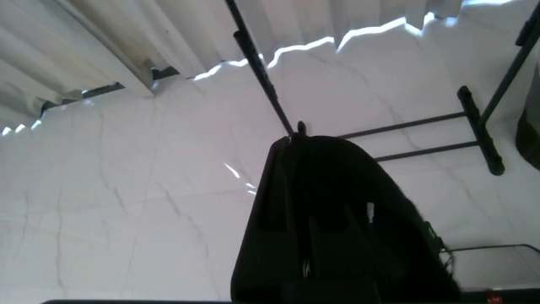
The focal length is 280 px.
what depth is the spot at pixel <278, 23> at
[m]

1.50

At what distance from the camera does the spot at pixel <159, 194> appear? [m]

1.45

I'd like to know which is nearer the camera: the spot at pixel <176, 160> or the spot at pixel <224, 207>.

spot at pixel <224, 207>

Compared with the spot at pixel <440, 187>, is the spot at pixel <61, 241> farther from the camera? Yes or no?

yes

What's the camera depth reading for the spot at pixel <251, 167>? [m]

1.35

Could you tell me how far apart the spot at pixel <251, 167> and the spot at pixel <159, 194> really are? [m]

0.53

